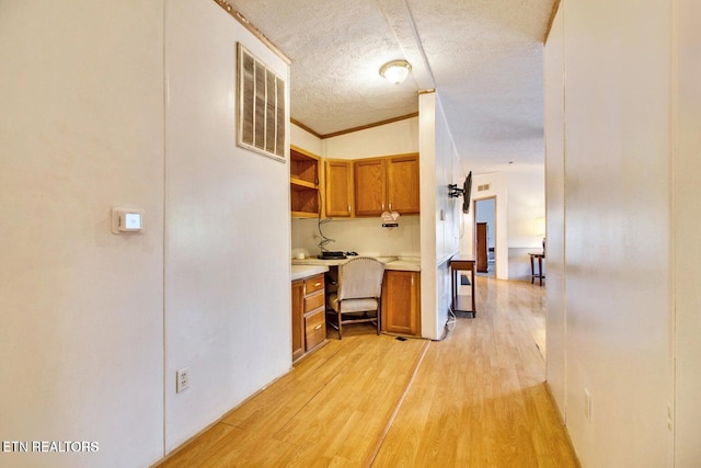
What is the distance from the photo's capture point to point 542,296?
5602 millimetres

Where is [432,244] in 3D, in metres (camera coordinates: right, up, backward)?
(0.88, -0.12, -3.29)

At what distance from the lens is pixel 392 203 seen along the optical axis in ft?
12.5

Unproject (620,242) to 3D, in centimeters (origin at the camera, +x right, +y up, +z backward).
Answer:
(90, -3, -101)

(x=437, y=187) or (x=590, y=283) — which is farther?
(x=437, y=187)

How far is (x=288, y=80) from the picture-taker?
2646mm

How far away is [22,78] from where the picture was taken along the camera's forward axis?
1080 mm

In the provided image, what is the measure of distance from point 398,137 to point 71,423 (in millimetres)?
3945

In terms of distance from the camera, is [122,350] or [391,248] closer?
[122,350]

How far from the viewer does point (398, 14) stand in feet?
6.86

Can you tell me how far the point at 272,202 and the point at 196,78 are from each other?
3.19 ft

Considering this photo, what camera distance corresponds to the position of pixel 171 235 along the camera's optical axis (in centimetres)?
161

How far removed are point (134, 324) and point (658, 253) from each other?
1.96 m

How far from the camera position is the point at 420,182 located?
3.41 meters

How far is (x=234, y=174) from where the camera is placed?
2051 millimetres

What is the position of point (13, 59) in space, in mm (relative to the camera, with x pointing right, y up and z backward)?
(-1176, 608, -1062)

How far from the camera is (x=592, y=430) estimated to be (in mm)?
1293

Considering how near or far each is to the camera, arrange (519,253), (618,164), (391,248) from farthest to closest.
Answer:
(519,253)
(391,248)
(618,164)

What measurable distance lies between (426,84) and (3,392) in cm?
355

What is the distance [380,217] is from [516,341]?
6.87ft

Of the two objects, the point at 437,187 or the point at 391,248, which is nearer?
the point at 437,187

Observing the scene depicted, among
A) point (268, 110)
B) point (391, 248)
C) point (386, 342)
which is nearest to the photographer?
point (268, 110)

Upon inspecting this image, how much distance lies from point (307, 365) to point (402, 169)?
247 centimetres
